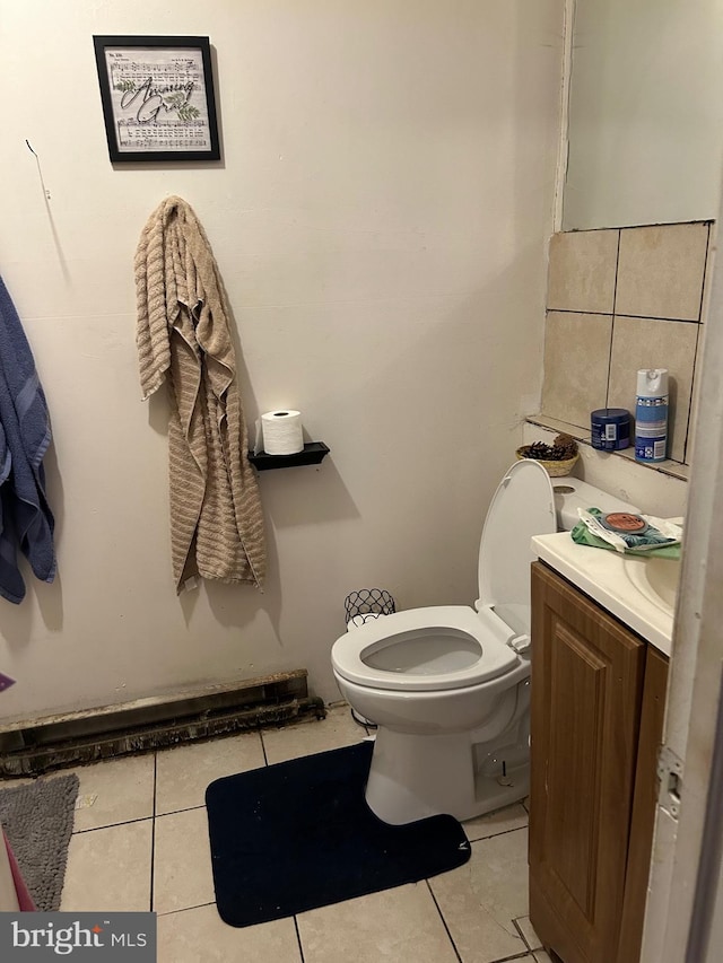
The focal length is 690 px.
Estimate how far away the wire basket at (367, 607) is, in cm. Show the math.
Endpoints: (344, 609), (395, 601)
Actual size ≈ 16.2 cm
Size in pixels = √((395 - 344)² + (609 - 601)²) = 52 px
Depth = focal length · actual size / size in pixels = 690 · 16.2 / 52 = 215.0 cm
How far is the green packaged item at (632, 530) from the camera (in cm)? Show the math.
Endpoints: (573, 527), (681, 541)
Actual size ≈ 19.8 cm
Size in pixels = √((681 - 573)² + (541 - 527)²) = 109 px
Depth = focal length · actual size / size in pixels = 690 · 19.8 / 109 = 125.3 cm
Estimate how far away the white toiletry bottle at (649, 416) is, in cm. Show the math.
Endpoints: (652, 369), (650, 463)
Actual size ≈ 21.2 cm
Size in pixels = √((652 - 650)² + (463 - 369)²) = 94 px
Depth = focal length · actual size / size in pixels = 690 · 21.2 / 94 = 155.6 cm
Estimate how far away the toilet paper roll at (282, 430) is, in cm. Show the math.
Endpoints: (282, 410), (282, 455)
Actual size ≈ 12.2 cm
Size in pixels = 455 - 410 = 45 px
Depth = focal length · actual size / size in pixels = 690 · 12.2 / 45 = 187.1 cm
